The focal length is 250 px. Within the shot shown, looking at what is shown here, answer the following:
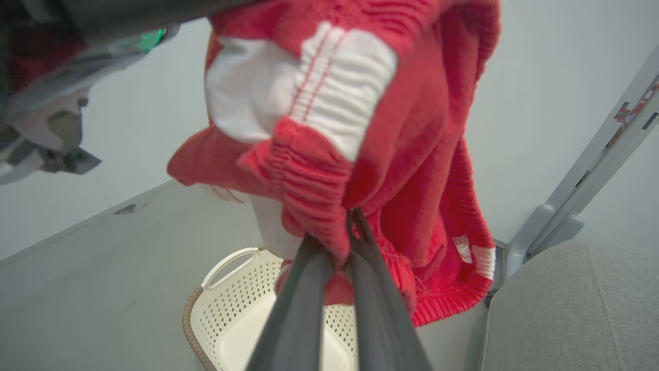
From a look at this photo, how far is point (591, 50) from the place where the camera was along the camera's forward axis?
451mm

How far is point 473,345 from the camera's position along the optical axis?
0.538 m

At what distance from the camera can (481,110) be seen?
593 millimetres

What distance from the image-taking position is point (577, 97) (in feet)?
1.618

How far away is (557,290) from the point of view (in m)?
0.334

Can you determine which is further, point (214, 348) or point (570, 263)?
point (214, 348)

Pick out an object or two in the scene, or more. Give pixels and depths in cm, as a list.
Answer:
- basket [232,288]: 47.9 cm

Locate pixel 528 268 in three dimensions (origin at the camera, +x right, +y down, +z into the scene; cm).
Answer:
(35.0, 14.3, 43.1)

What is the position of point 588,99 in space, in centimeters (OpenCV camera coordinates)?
(52.7, -17.6, 48.5)

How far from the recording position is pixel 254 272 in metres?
0.511

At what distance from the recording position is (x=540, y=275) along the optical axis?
384 mm

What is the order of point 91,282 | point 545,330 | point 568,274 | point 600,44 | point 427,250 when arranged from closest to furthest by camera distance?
point 427,250, point 545,330, point 568,274, point 600,44, point 91,282

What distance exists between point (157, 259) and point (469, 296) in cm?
70.7

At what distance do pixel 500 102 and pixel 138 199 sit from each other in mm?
945

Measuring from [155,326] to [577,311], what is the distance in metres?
0.695

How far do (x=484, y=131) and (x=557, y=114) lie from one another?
0.462 ft

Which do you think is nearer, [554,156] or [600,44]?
[600,44]

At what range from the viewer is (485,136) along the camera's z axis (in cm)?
61.3
